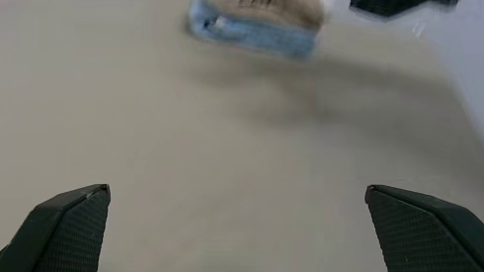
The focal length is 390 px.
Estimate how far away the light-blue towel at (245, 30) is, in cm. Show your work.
Real size ≈ 15.2 cm
Endpoints: (188, 13), (312, 50)
Size in the image = √((312 - 188)² + (50 - 13)²) = 129 px
Distance from the camera = focal length · real size / size in the image = 390 · 15.2 / 129 = 46.0 cm
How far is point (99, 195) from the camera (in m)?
0.10
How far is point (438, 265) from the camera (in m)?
0.07
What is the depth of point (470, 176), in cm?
27.9
